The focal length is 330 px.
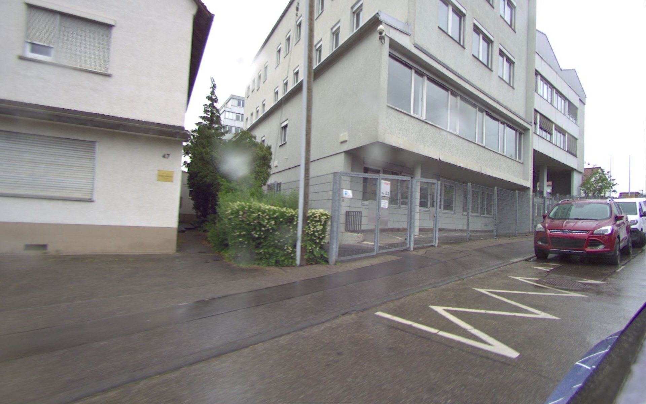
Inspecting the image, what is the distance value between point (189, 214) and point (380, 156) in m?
12.6

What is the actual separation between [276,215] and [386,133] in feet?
17.9

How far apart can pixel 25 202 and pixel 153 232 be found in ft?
9.45

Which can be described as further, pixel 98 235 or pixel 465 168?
pixel 465 168

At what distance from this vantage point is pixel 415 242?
10.2 meters

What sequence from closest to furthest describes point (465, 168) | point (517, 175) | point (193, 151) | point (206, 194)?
point (193, 151) → point (465, 168) → point (206, 194) → point (517, 175)

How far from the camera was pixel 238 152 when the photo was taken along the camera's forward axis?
11400 millimetres

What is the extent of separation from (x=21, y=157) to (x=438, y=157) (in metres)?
13.1

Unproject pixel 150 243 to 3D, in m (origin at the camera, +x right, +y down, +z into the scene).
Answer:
(-4.58, 1.19, 9.11)

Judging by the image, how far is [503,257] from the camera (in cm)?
906

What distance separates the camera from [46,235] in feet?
26.7

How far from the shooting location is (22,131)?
7997 millimetres

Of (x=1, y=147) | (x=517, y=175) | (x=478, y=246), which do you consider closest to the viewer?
(x=1, y=147)

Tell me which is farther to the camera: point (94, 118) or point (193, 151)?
point (193, 151)

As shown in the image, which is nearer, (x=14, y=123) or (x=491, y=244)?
(x=14, y=123)

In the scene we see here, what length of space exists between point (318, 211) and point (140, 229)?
5010 mm

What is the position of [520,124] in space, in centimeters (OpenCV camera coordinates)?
(1235, -435, 2043)

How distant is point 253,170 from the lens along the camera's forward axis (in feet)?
39.7

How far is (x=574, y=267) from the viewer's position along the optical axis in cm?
790

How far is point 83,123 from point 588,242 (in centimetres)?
1280

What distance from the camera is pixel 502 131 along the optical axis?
2117cm

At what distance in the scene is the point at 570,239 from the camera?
8.60 meters

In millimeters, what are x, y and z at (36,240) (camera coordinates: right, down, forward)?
(-6799, 986, 8043)
